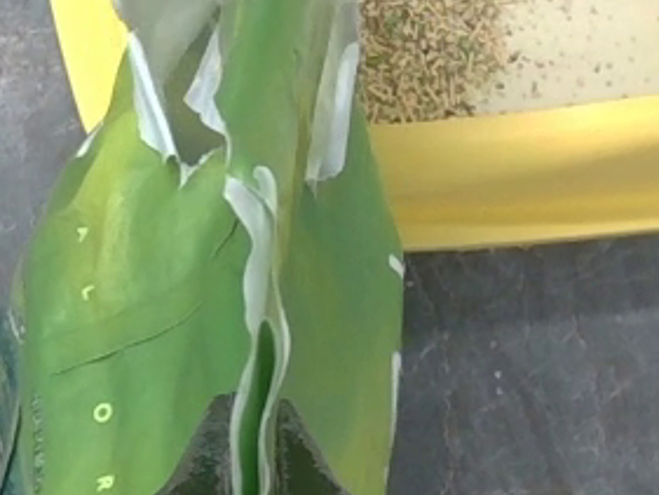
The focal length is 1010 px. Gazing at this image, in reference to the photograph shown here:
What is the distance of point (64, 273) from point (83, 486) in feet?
0.14

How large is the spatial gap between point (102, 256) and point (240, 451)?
80 millimetres

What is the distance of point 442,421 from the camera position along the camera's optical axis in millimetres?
438

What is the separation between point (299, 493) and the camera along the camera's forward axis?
0.10 meters

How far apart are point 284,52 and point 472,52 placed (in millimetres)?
319

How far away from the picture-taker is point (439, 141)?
0.33m

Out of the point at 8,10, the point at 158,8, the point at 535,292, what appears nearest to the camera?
the point at 158,8

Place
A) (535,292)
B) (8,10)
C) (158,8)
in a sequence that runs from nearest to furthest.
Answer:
(158,8) → (8,10) → (535,292)

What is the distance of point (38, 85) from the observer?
417 mm

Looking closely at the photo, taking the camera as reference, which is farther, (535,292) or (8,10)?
(535,292)

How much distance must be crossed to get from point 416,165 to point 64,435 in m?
0.18

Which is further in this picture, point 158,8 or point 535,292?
point 535,292

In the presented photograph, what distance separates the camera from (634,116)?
0.32 meters

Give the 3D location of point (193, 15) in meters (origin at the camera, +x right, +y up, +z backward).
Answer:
(-0.027, 0.046, -0.202)

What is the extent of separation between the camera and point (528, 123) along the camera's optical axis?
0.32 metres

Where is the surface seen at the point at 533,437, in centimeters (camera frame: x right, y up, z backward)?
(8.9, -8.4, -44.6)

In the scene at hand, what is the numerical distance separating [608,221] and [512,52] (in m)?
0.12

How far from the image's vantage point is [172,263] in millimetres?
174

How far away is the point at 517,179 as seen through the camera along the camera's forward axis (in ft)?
1.10

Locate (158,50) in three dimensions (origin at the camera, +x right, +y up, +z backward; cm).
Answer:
(-3.2, 3.7, -19.1)

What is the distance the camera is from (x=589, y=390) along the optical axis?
45.4cm
